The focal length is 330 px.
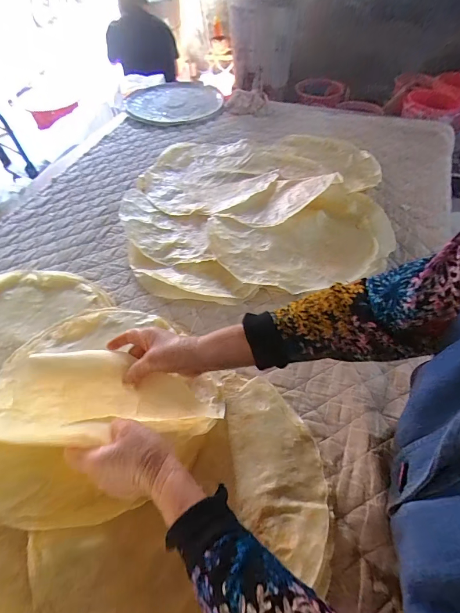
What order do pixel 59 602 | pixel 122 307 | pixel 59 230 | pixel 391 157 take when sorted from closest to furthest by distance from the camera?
pixel 59 602 < pixel 122 307 < pixel 59 230 < pixel 391 157

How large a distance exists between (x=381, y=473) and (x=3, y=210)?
97.9cm

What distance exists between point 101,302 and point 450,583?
62.4 centimetres

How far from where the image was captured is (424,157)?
0.935 metres

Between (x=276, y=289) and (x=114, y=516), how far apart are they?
1.459 feet

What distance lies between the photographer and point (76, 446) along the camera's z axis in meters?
0.364

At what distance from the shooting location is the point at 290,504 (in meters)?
0.432

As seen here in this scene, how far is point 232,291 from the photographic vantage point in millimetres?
663

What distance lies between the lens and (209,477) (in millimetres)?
453

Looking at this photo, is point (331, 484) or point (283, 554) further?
point (331, 484)

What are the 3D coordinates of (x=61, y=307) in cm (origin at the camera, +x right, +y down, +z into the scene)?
(-32.7, 0.3, 64.3)

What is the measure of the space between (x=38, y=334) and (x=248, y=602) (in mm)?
538

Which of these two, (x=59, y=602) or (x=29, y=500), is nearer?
(x=59, y=602)

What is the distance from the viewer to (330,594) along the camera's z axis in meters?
0.371

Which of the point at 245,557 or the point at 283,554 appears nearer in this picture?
the point at 245,557

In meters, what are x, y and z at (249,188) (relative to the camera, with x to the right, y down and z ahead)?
(0.050, -0.304, 0.853)

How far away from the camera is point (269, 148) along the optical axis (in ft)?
3.325

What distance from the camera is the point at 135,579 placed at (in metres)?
0.384

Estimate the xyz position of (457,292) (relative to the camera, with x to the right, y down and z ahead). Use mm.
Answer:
(197, -12, 287)

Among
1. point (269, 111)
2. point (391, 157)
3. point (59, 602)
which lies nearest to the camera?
point (59, 602)

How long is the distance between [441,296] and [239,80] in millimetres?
2685

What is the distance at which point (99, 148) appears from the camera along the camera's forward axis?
1.032 meters

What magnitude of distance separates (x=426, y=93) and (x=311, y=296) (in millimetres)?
2424
